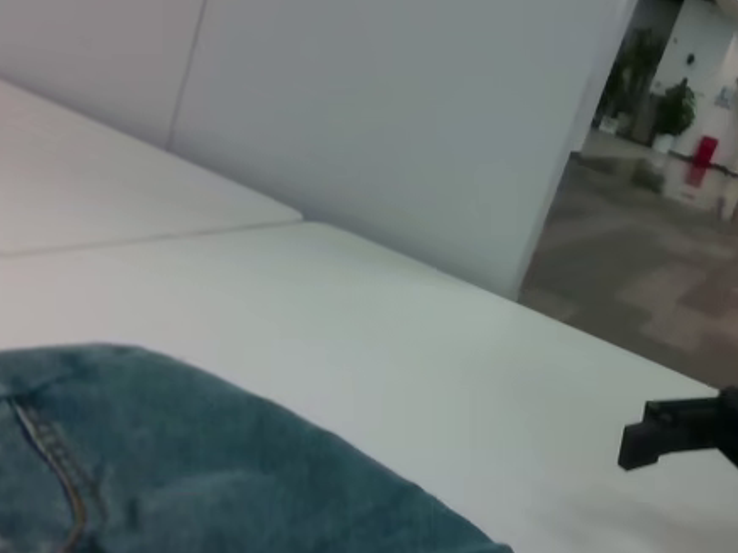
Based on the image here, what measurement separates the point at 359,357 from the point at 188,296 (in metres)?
0.113

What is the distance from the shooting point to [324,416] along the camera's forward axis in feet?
1.755

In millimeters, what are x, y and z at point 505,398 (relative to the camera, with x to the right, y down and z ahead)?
(85, 76, 640)

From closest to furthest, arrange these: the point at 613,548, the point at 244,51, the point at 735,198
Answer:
the point at 613,548, the point at 244,51, the point at 735,198

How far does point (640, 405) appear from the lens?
2.327 feet

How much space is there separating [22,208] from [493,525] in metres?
0.411

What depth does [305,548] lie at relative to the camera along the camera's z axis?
387 millimetres

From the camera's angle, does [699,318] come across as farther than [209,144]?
Yes

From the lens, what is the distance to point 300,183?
38.81 inches

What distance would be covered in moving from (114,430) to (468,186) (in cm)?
54.2

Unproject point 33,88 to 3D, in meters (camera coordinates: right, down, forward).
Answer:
(-0.348, -0.196, 1.100)

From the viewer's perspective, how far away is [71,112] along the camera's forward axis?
3.503 feet

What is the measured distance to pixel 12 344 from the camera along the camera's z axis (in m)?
0.506

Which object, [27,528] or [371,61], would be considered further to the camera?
[371,61]

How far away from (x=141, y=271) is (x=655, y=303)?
3.445 meters

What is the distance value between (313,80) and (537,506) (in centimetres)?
56.6

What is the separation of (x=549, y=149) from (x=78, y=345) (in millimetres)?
509

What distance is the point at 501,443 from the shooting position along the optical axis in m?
0.570

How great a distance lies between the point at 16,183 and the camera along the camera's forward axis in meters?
0.764

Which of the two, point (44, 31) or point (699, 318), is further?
point (699, 318)

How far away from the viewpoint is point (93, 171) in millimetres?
869

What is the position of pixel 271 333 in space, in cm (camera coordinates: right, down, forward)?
(-5.9, 3.5, 62.6)

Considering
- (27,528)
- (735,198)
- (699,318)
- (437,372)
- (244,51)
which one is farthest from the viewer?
(735,198)
